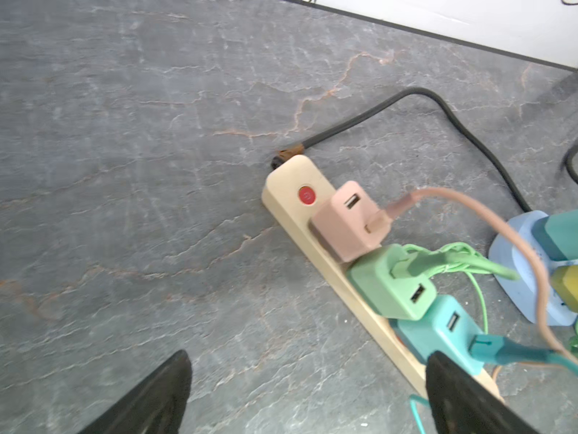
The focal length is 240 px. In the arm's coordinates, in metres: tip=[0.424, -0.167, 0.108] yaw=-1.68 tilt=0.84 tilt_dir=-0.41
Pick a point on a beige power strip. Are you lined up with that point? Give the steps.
Beige power strip: pixel (340, 277)
Spot straight below the gripper: (268, 334)
Error right in the image ≈ 0.048 m
Error up in the image ≈ 0.038 m
Image right, in the arm's axes = (cos(yaw), sin(yaw)) = (cos(-1.68), sin(-1.68)) = (-0.109, -0.994)
Image up, in the arm's axes = (-sin(yaw), cos(yaw)) = (0.994, -0.109)
Move = error right × image right + error up × image up = 0.048 × (-0.109, -0.994) + 0.038 × (0.994, -0.109) = (0.033, -0.052) m
Goal = tip + move = (0.424, -0.167) + (0.033, -0.052) = (0.457, -0.219) m
Length of the move = √(0.033² + (-0.052)²) = 0.062 m
Lined up (within 0.02 m)? 0.062 ≥ 0.02, so no
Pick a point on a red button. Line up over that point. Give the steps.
Red button: pixel (307, 197)
Spot straight below the gripper: (268, 334)
Error right in the image ≈ 0.023 m
Error up in the image ≈ 0.097 m
Image right, in the arm's axes = (cos(yaw), sin(yaw)) = (cos(-1.68), sin(-1.68)) = (-0.109, -0.994)
Image up, in the arm's axes = (-sin(yaw), cos(yaw)) = (0.994, -0.109)
Move = error right × image right + error up × image up = 0.023 × (-0.109, -0.994) + 0.097 × (0.994, -0.109) = (0.094, -0.033) m
Goal = tip + move = (0.424, -0.167) + (0.094, -0.033) = (0.518, -0.200) m
Length of the move = √(0.094² + (-0.033)²) = 0.100 m
Lined up before the move (within 0.02 m)? 0.100 ≥ 0.02, so no
